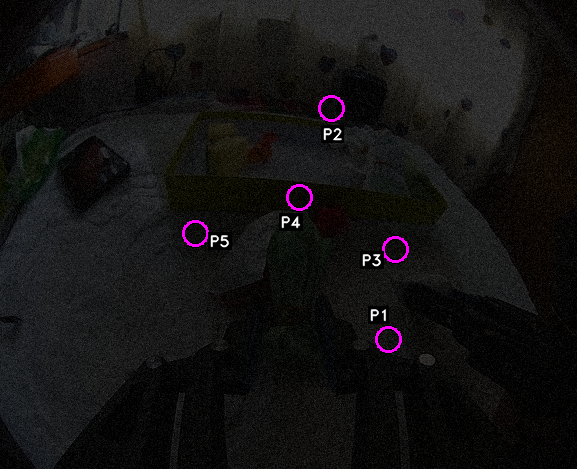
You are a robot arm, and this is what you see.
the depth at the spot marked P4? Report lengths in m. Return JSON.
{"answer_m": 0.166}
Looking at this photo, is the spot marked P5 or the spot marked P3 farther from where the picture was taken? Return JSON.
{"answer": "spot marked P3"}
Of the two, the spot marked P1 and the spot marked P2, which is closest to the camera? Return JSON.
{"answer": "spot marked P1"}
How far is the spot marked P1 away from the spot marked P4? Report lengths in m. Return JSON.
{"answer_m": 0.122}
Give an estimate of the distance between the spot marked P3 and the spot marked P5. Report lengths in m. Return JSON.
{"answer_m": 0.170}
